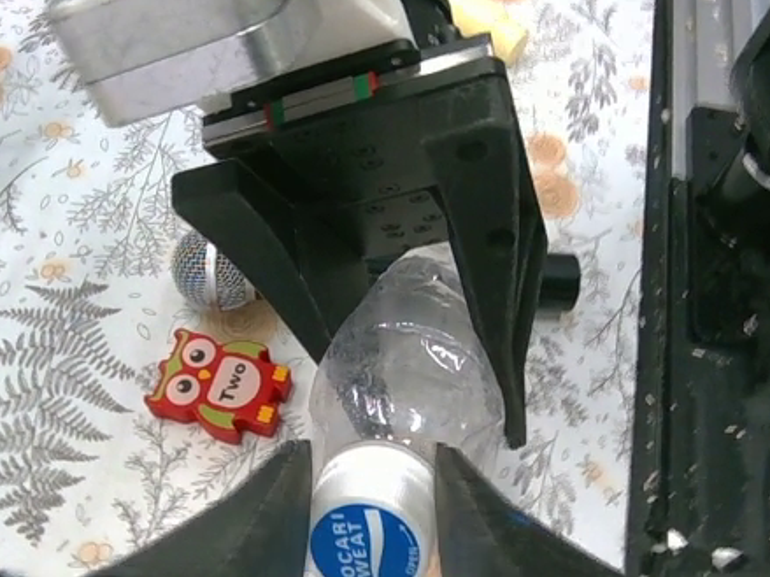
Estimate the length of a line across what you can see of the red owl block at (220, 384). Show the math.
Real size ≈ 6.9 cm
Opposite edges: (161, 363), (278, 405)
Size in the image = sqrt((278 - 161)^2 + (405 - 363)^2) = 124 px
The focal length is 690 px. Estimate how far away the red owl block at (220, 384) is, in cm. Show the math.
Distance from the camera = focal length * real size / size in the image = 690 * 6.9 / 124 = 38.4 cm
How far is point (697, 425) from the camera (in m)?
0.397
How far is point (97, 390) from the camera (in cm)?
38.5
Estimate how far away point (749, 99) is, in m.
0.367
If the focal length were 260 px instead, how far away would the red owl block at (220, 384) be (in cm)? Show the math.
Distance from the camera = focal length * real size / size in the image = 260 * 6.9 / 124 = 14.5 cm
